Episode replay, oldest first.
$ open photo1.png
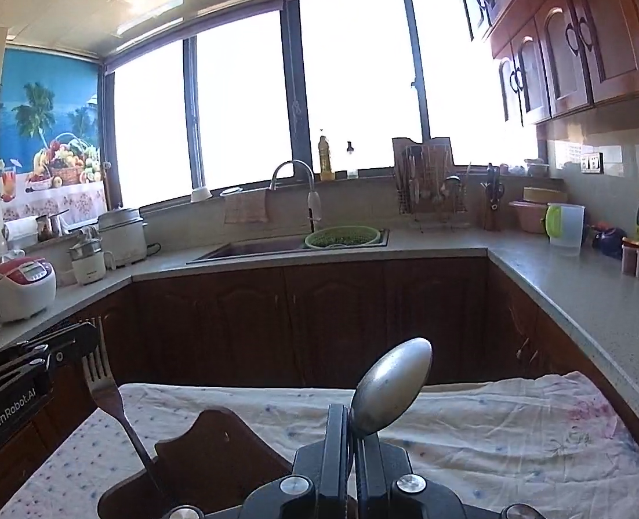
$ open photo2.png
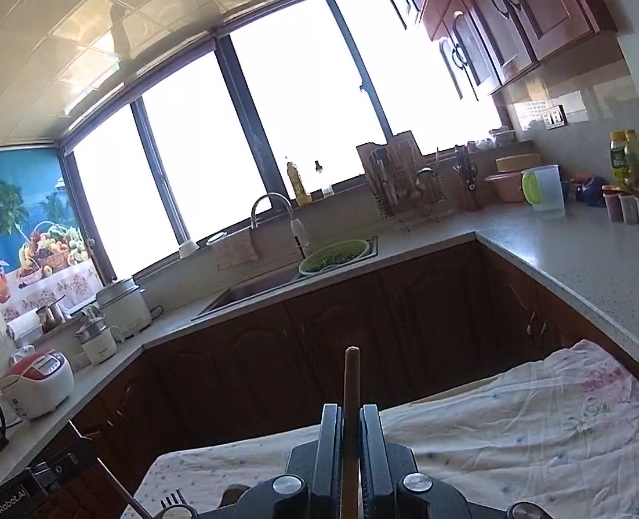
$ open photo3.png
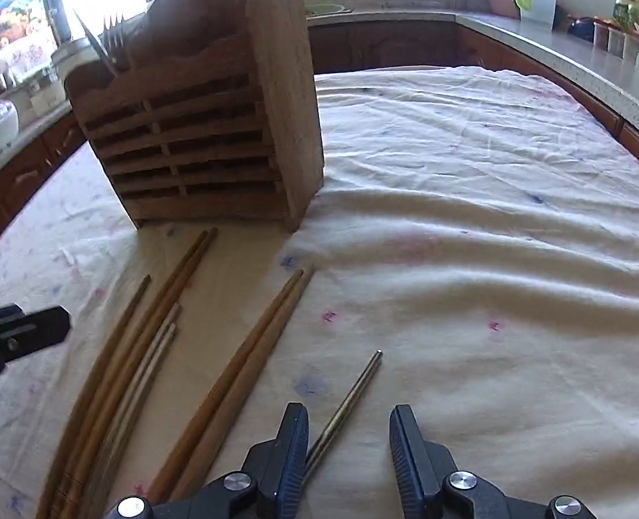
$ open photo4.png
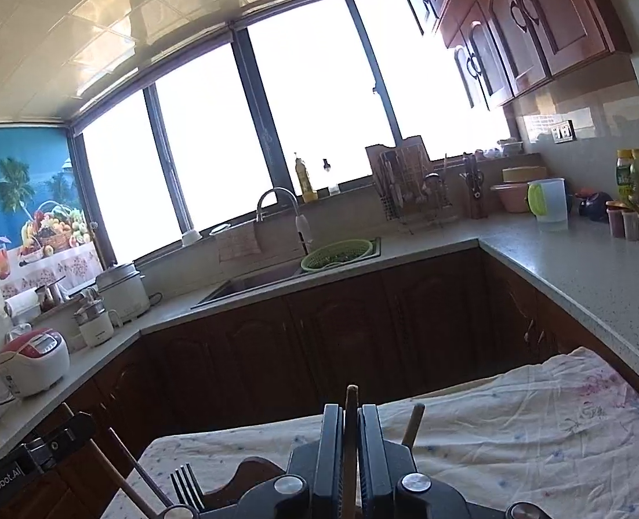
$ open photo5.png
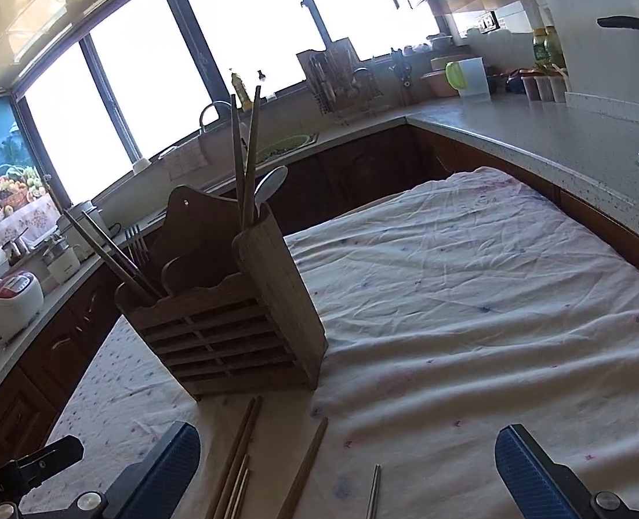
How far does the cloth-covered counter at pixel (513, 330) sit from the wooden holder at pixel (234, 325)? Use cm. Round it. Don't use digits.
Twenty-one centimetres
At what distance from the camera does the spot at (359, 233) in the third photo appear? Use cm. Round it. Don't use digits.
Twenty centimetres
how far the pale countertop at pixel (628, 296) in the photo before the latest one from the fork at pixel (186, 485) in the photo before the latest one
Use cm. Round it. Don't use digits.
Sixty-seven centimetres
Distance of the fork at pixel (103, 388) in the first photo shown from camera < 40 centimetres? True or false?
True
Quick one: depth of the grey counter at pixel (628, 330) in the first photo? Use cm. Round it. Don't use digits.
Forty-one centimetres
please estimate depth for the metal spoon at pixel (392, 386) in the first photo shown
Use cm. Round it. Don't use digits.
Ten centimetres
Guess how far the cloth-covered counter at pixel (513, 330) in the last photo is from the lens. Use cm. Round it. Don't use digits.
Twenty-four centimetres
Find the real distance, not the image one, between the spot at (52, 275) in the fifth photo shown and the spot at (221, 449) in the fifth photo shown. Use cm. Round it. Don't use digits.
One hundred seventy-nine centimetres
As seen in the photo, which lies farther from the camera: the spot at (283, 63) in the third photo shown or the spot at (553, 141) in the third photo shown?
The spot at (553, 141) in the third photo shown
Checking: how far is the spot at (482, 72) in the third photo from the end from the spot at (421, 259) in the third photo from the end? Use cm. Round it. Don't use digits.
Forty-one centimetres
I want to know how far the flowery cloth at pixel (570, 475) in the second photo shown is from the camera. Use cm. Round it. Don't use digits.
Twenty-three centimetres
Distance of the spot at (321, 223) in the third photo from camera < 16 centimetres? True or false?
False
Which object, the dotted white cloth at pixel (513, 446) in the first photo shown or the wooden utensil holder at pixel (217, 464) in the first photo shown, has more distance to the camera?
The dotted white cloth
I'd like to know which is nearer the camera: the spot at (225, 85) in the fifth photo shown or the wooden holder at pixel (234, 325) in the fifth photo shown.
The wooden holder at pixel (234, 325) in the fifth photo shown
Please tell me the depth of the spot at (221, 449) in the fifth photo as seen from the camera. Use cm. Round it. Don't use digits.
Twenty-six centimetres
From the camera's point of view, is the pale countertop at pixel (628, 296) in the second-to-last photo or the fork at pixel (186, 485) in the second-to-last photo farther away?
The pale countertop
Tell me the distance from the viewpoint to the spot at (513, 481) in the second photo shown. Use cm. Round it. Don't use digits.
Twenty-six centimetres
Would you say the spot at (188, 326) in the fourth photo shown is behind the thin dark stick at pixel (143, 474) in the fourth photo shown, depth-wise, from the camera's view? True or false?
True
